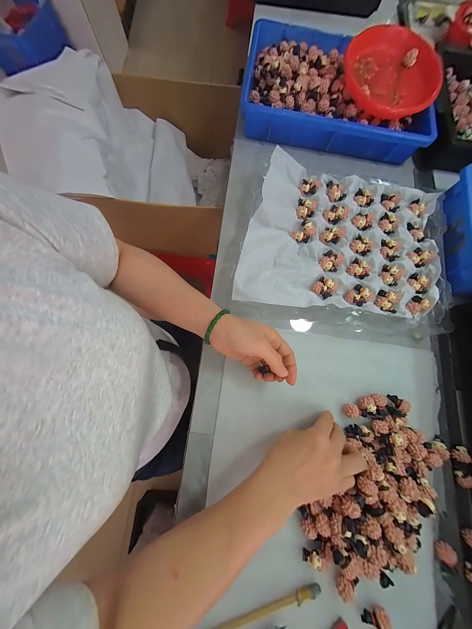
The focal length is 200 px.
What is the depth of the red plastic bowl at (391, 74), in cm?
37.4
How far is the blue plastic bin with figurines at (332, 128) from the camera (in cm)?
41.8
